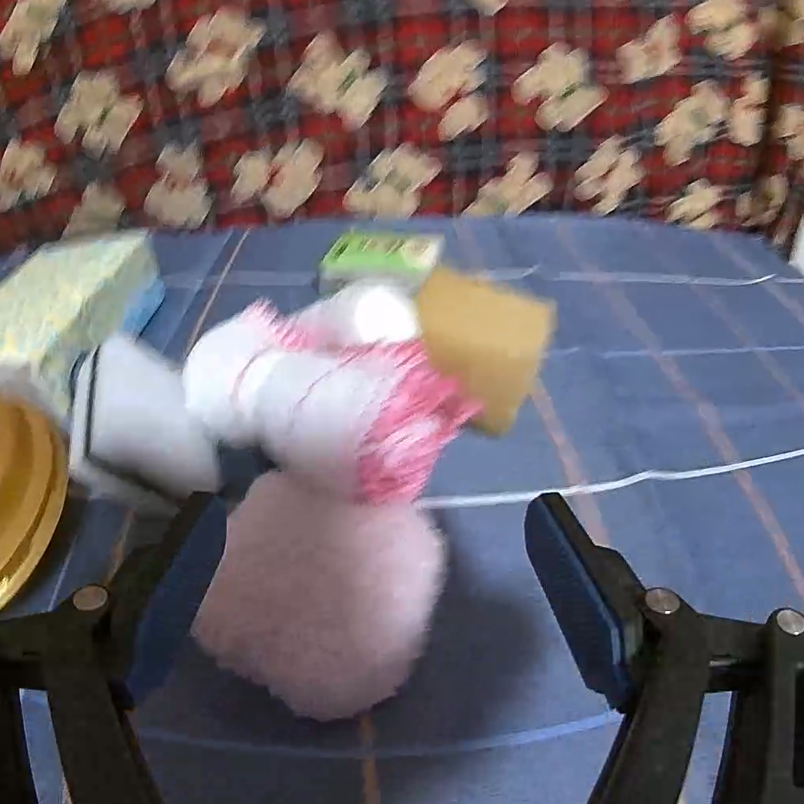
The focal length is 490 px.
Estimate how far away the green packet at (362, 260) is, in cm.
30.1
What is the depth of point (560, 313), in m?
0.291
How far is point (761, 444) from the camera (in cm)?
19.5
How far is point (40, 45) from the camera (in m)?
0.266
